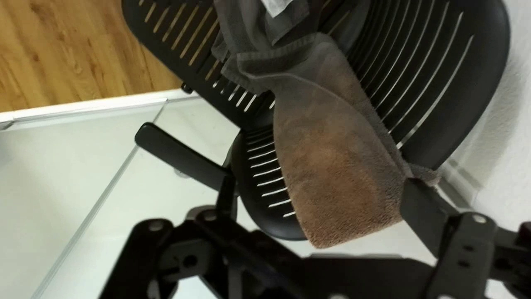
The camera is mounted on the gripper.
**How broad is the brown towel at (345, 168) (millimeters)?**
188

